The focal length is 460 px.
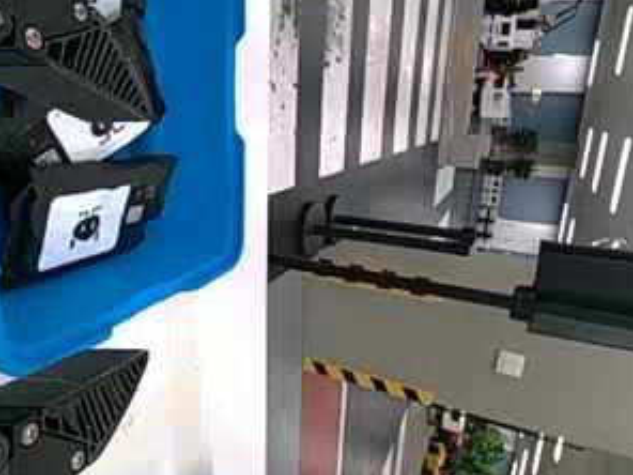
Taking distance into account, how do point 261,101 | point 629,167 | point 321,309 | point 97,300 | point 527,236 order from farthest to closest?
point 527,236
point 629,167
point 321,309
point 261,101
point 97,300

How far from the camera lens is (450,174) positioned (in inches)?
312.99

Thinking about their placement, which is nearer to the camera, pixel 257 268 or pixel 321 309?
pixel 257 268

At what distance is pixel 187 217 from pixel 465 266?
8.196 feet

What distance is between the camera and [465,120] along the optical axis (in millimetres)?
7292

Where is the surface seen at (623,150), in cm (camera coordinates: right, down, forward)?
(478.9, -135.6, 722.5)

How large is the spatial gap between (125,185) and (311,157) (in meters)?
2.307

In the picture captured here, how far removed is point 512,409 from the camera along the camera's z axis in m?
2.417

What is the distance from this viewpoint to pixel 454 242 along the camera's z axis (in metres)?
2.400

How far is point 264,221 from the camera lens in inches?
24.39

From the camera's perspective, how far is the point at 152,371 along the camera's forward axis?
18.00 inches

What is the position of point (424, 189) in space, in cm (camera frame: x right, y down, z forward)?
(137.2, -61.4, 591.8)

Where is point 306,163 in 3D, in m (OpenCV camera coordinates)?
(-0.054, -0.407, 2.550)

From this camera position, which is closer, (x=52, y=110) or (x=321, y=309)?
(x=52, y=110)

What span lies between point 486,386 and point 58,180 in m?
2.545

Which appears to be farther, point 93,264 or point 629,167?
point 629,167

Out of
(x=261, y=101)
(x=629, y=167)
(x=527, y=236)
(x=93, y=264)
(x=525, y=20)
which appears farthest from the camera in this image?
(x=527, y=236)

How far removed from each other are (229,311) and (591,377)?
2259 millimetres

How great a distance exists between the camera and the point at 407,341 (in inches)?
101.43

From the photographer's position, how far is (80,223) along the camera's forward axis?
1.010ft

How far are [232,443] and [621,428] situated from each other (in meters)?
2.330

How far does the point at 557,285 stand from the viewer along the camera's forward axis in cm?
154.8

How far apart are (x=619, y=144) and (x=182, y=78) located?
8.829 m
